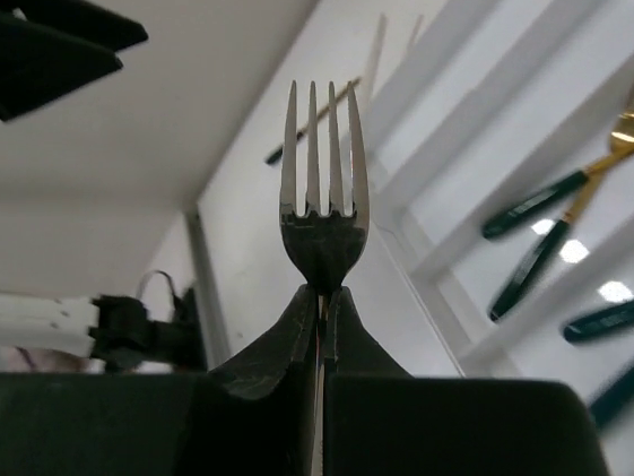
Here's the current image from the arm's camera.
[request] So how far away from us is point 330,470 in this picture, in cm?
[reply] roughly 2.9 cm
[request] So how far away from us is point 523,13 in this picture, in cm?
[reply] roughly 37.4 cm
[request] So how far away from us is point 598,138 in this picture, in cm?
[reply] roughly 29.0 cm
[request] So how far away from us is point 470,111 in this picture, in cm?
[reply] roughly 35.4 cm
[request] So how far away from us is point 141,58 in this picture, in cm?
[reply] roughly 69.5 cm
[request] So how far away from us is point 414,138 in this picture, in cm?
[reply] roughly 44.0 cm
